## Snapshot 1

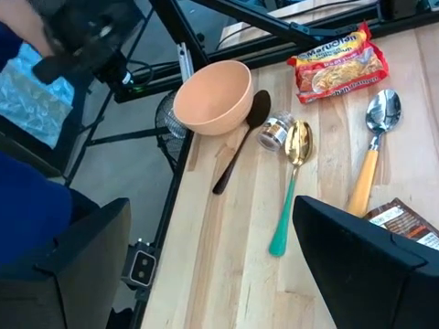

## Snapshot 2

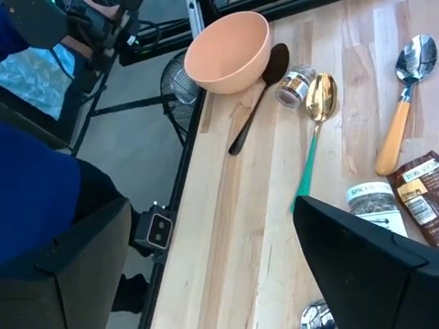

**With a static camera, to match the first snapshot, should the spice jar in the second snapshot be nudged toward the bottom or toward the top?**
Toward the bottom

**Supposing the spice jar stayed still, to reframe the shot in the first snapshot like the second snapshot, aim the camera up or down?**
Down

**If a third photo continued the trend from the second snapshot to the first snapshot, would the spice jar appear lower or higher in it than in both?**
Lower

